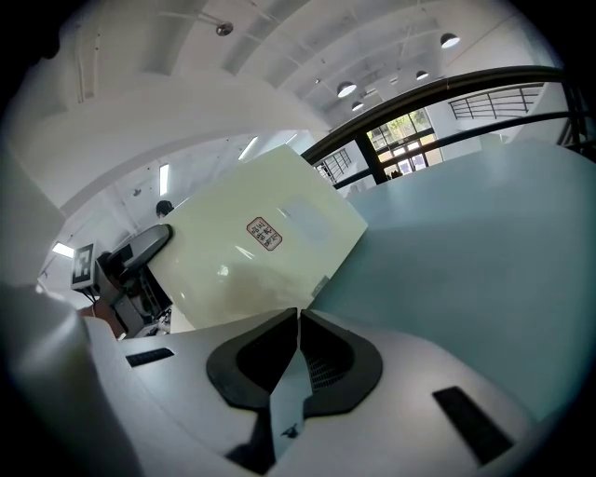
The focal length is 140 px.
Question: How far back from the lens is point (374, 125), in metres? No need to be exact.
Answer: 0.42m

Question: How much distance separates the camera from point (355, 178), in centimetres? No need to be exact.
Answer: 64cm

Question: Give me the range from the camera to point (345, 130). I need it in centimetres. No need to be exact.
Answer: 48cm

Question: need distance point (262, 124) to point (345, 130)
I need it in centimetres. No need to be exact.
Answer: 293cm

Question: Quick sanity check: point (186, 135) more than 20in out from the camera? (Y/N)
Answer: Y

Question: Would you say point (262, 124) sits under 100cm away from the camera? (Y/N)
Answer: N

